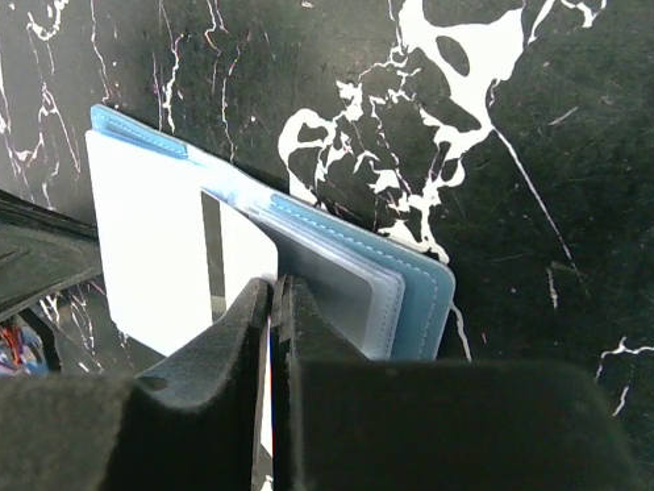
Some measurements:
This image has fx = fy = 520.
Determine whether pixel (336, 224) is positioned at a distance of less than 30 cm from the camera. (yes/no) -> yes
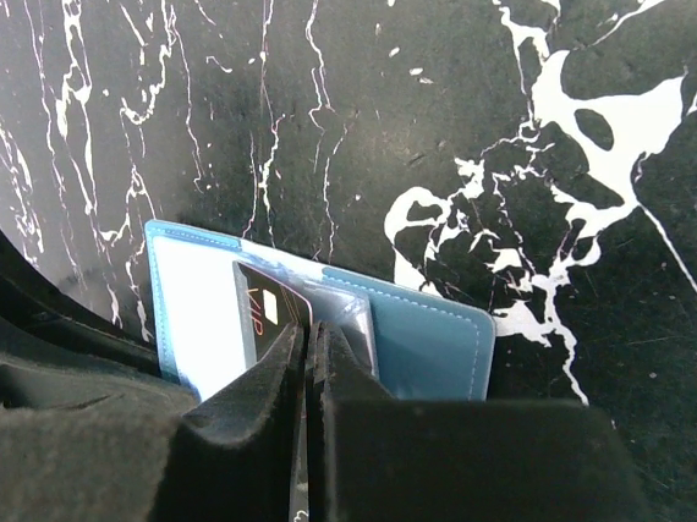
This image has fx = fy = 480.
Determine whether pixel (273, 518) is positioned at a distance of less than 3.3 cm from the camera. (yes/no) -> no
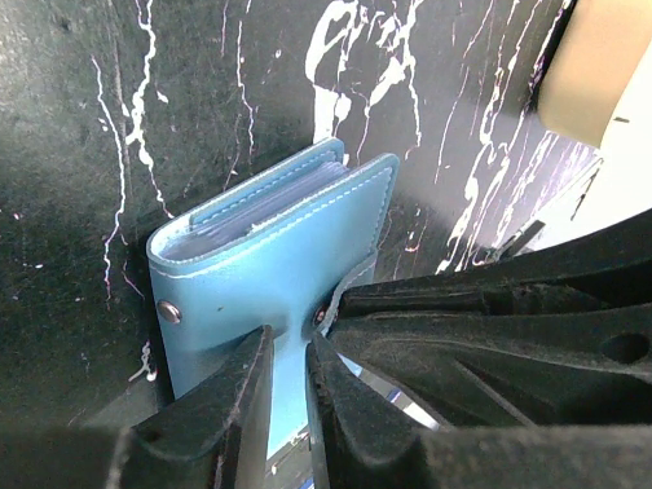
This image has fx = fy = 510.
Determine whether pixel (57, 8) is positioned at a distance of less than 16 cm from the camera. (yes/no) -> yes
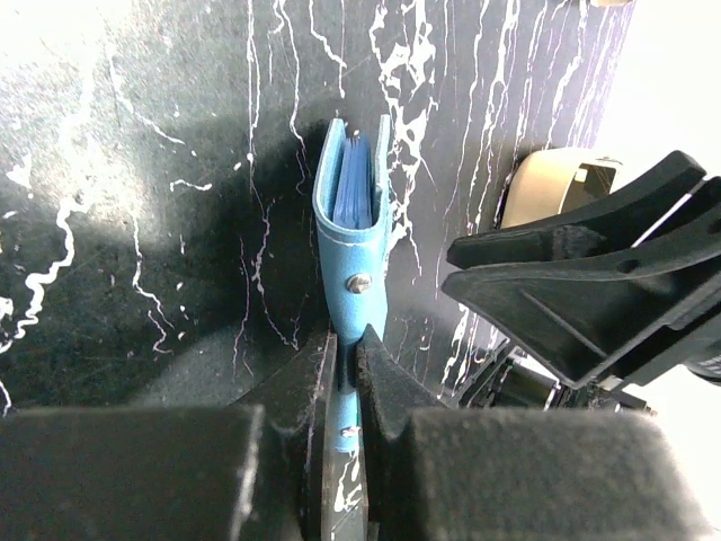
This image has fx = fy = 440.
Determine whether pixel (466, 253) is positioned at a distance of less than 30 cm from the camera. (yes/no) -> yes
